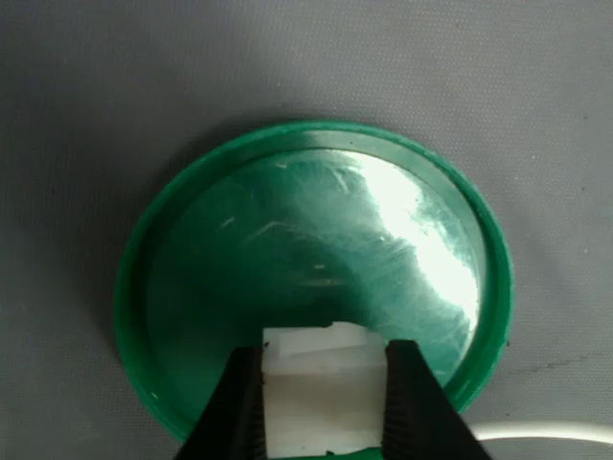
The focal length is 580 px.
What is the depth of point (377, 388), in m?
0.116
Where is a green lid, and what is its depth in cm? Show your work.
Pixel: (309, 222)
Endpoints: (115, 293), (507, 252)
Span in the image = √((507 − 115)² + (293 − 252)²) = 394 px
Physical span ≈ 8.9 cm
Depth = focal length × physical span / span in the image = 580 × 8.9 / 394 = 13.1 cm
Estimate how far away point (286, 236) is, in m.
0.130
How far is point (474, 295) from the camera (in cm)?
13.7
